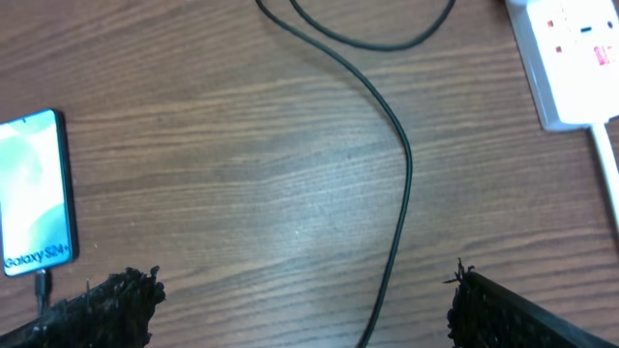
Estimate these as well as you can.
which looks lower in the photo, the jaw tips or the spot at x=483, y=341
In the photo, the spot at x=483, y=341 appears lower than the jaw tips.
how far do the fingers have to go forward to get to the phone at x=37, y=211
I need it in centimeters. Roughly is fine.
That'd be 19 centimeters.
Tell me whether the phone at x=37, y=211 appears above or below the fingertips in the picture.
In the picture, the phone at x=37, y=211 is above the fingertips.
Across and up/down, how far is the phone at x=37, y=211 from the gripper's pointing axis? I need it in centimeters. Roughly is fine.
To line the gripper up with the phone at x=37, y=211 in its own frame, it should move 27 centimeters left and 9 centimeters down.
